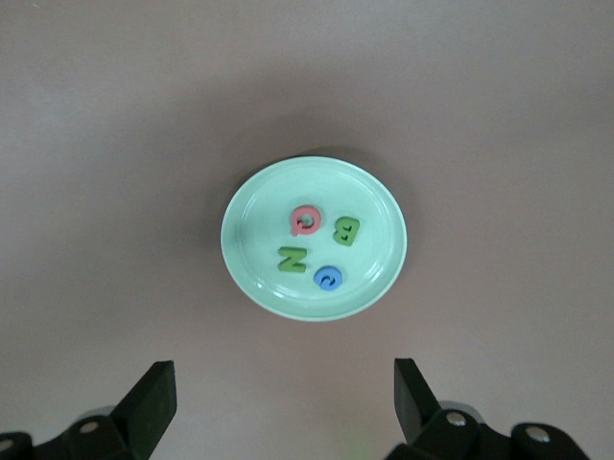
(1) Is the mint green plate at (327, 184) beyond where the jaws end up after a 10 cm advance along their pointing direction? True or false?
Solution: true
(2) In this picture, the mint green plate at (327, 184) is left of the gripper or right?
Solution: right
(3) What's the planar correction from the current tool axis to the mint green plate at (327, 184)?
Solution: right by 3.2 cm, up by 8.2 cm
